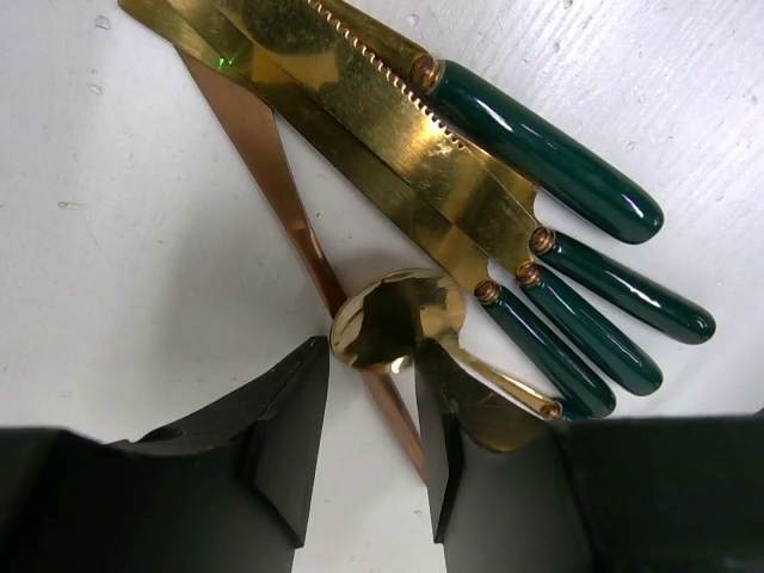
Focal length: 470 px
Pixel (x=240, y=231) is 0.0 cm above the table.
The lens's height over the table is 11.7 cm.
